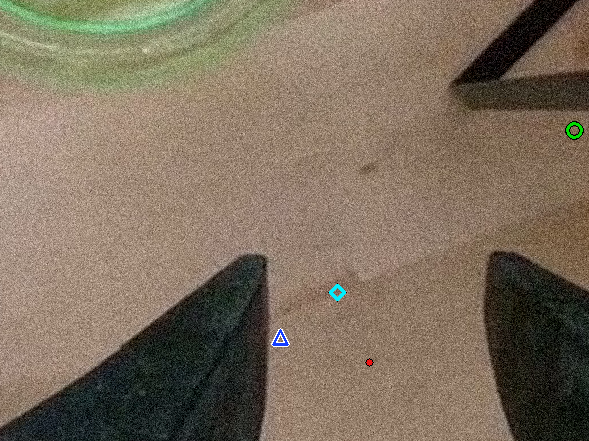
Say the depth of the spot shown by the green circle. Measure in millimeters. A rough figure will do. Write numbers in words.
two hundred fifty-nine millimetres
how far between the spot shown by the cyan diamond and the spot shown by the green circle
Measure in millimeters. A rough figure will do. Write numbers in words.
one hundred two millimetres
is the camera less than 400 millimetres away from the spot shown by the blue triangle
yes
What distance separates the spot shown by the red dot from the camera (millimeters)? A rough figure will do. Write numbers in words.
two hundred sixty-eight millimetres
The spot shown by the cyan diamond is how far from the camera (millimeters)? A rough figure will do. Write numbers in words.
two hundred sixty-one millimetres
